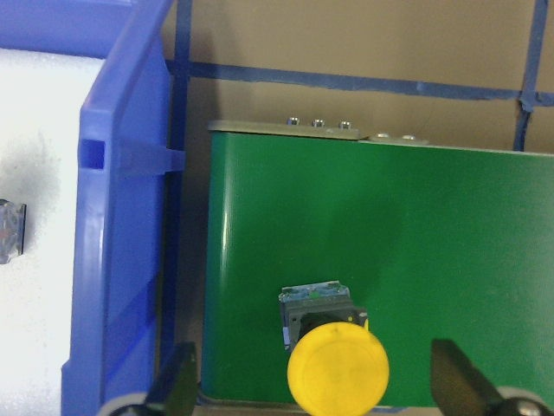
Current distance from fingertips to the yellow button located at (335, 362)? 1.0 cm.
